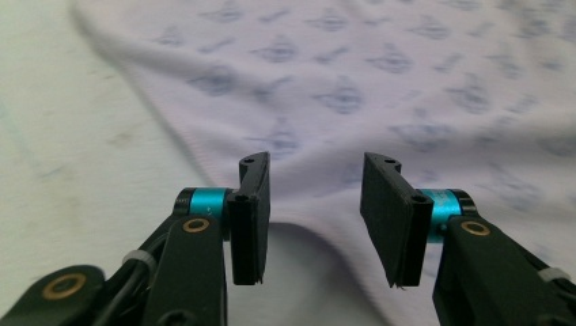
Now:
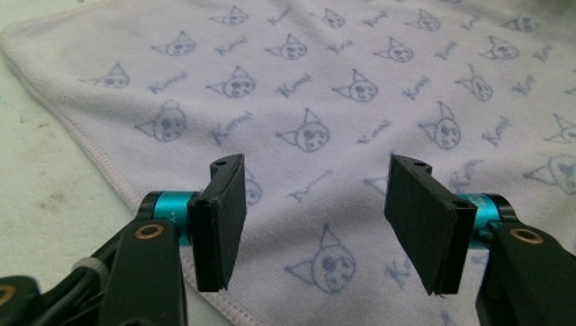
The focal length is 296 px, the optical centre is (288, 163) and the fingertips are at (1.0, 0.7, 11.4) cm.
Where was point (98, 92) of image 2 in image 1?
[155, 50]
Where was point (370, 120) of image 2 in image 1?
[399, 89]
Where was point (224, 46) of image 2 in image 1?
[268, 16]
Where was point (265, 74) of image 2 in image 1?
[305, 43]
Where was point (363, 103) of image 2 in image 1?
[394, 74]
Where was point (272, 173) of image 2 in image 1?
[308, 129]
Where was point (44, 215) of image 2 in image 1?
[113, 150]
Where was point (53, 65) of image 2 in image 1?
[116, 25]
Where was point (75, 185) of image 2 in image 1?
[138, 127]
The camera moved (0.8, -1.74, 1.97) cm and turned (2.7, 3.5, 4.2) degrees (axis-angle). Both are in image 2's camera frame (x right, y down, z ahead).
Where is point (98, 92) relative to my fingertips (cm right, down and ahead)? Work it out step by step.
In image 1: (155, 50)
Lens distortion: small
Without the rotation = (155, 50) rotated by (-2.7, -3.5, -4.2) degrees = (127, 73)
Disparity in x = 127 - 98 = 29 px
Pixels from centre = 127 - 288 = -161 px
Depth = (focal length · move right - pixels from centre · move ahead) / disparity = (296 · 0.8 - (-161) · 1.97) / 29 = (236.8 - (-317.17)) / 29 = 553.97 / 29 = 19.1 cm
Right of the camera = (x - centre x) · depth / focal length = (98 - 288) · 19.1 / 296 = -12.3 cm
Down from the camera = (y - centre y) · depth / focal length = (92 - 163) · 19.1 / 296 = -4.6 cm
From the fingertips = (right, down, depth) - fingertips = (-12.3, -4.6, 19.1) - (1.0, 0.7, 11.4) = (-13.3, -5.3, 7.7) cm
Between the fingers? no
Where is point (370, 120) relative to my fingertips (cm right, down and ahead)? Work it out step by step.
In image 1: (399, 89)
Lens distortion: small
Without the rotation = (399, 89) rotated by (-2.7, -3.5, -4.2) degrees = (373, 98)
Disparity in y = 98 - 120 = -22 px
Pixels from centre = 98 - 163 = -65 px
Depth = (focal length · move down - pixels from centre · move ahead) / disparity = (296 · (-1.74) - (-65) · 1.97) / (-22) = (-515.04 - (-128.05)) / (-22) = -386.99 / (-22) = 17.6 cm
Right of the camera = (x - centre x) · depth / focal length = (370 - 288) · 17.6 / 296 = 4.9 cm
Down from the camera = (y - centre y) · depth / focal length = (120 - 163) · 17.6 / 296 = -2.6 cm
From the fingertips = (right, down, depth) - fingertips = (4.9, -2.6, 17.6) - (1.0, 0.7, 11.4) = (3.9, -3.3, 6.2) cm
Between the fingers? no
